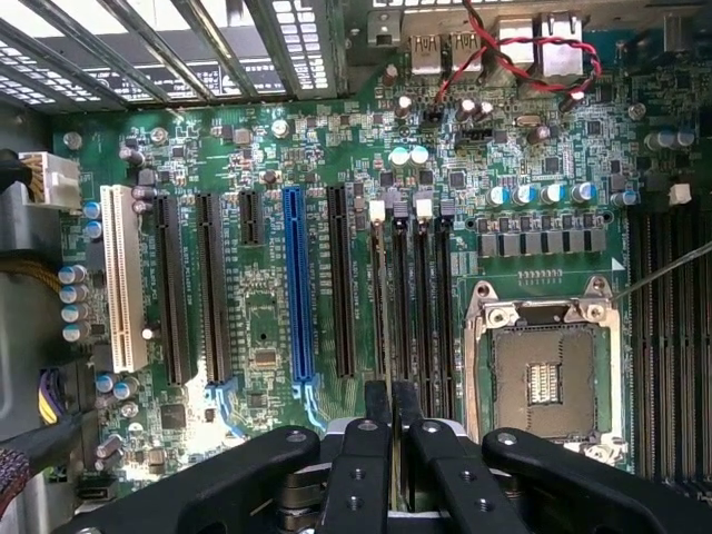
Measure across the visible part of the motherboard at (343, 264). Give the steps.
Physical size: about 26.8 cm
Opposite edges: (86, 276), (629, 252)
Size in pixels = sqrt((629 - 86)^2 + (276 - 252)^2) = 544 px
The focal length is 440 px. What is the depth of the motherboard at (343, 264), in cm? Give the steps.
Depth = focal length * physical size / size in pixels = 440 * 26.8 / 544 = 21.7 cm
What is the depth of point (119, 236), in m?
0.20
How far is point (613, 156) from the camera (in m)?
0.21
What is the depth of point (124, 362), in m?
0.20
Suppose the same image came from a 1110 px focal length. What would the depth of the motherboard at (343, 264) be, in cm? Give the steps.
Depth = focal length * physical size / size in pixels = 1110 * 26.8 / 544 = 54.7 cm
